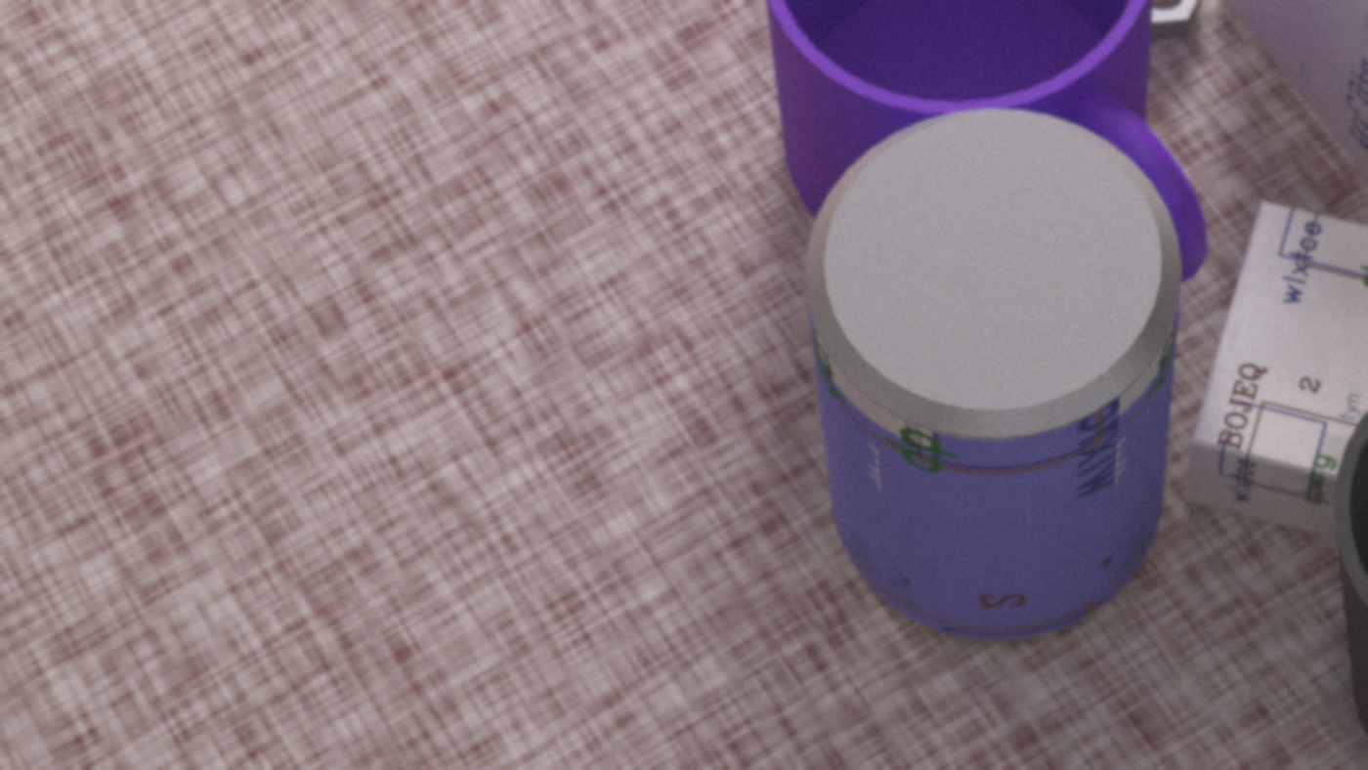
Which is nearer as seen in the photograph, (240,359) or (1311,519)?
(1311,519)

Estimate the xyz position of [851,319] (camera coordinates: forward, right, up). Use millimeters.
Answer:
(666, 33, 13)

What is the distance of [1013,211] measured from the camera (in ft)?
2.21

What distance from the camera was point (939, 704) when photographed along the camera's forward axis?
29.36 inches

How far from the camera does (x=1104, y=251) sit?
2.191 ft

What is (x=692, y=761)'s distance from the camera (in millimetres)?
745

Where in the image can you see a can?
(995, 369)

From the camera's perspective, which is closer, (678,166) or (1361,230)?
(1361,230)

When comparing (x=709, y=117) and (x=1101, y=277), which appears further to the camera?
(x=709, y=117)

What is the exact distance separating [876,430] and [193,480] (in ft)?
0.62

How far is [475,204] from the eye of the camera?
2.669 feet

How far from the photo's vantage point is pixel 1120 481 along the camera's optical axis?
69.5cm

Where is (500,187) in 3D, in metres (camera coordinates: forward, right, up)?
(0.815, -0.044, 0.047)

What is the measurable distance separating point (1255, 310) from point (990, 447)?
0.11 meters

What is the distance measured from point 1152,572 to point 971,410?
0.12m

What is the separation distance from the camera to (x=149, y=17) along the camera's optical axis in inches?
33.32

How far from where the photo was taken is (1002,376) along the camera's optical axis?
0.66m

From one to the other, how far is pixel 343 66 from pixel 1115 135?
0.21 metres
